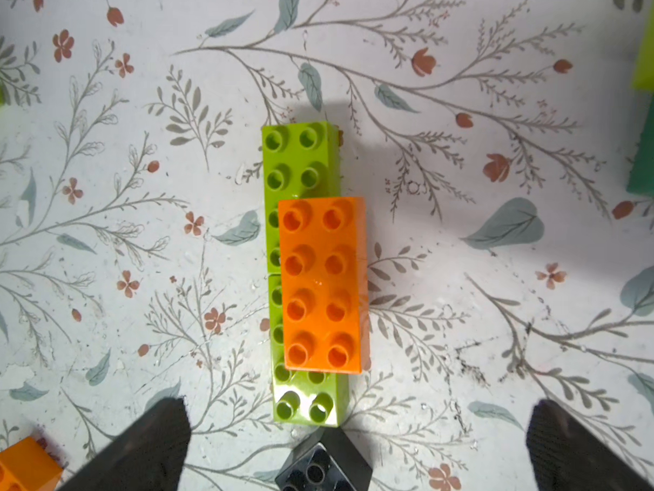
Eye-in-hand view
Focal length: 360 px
**Question:** Estimate depth: the orange brick seen at (x=324, y=286).
[a] 38 mm [b] 92 mm [c] 144 mm [d] 59 mm
**Answer:** [c] 144 mm

**Question:** Estimate depth: the black square brick seen at (x=324, y=482).
[a] 89 mm [b] 175 mm [c] 344 mm [d] 674 mm
**Answer:** [b] 175 mm

**Question:** How distant is the surface at (x=388, y=430) from the orange brick seen at (x=324, y=286)?
[a] 46 mm [b] 86 mm
**Answer:** [b] 86 mm

**Question:** ok so the surface at (x=615, y=169) and the surface at (x=240, y=268), which one is further away from the camera in this shot
[a] the surface at (x=615, y=169) [b] the surface at (x=240, y=268)
**Answer:** [b] the surface at (x=240, y=268)

**Question:** The black square brick seen at (x=324, y=482) to the surface at (x=615, y=169), how far?
[a] 368 mm [b] 181 mm
**Answer:** [b] 181 mm

**Question:** Could you check if the surface at (x=543, y=327) is closer to the camera than 310 mm?
[a] Yes [b] No
**Answer:** [a] Yes

